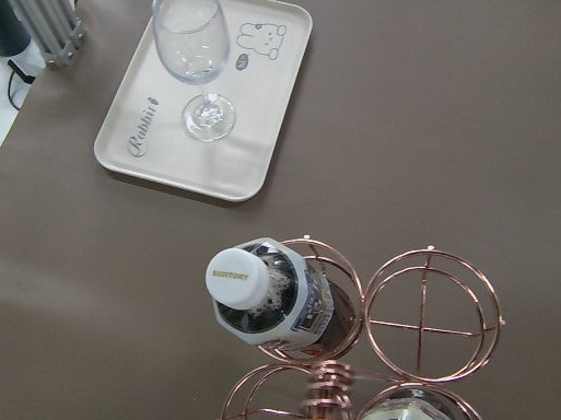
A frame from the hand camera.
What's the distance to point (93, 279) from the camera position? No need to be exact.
~23 in
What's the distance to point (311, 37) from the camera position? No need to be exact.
~28 in
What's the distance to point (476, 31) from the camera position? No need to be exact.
~29 in
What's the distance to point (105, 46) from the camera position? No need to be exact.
~28 in
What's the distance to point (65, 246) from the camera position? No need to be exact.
~24 in
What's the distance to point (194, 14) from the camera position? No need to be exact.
~20 in
